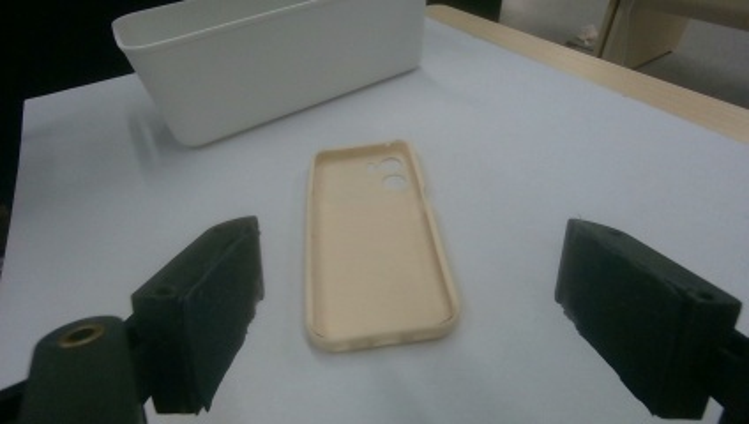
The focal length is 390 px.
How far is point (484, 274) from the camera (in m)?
0.225
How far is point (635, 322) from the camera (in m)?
0.075
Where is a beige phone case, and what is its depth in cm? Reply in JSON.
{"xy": [380, 290], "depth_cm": 22.2}
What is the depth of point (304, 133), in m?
0.347
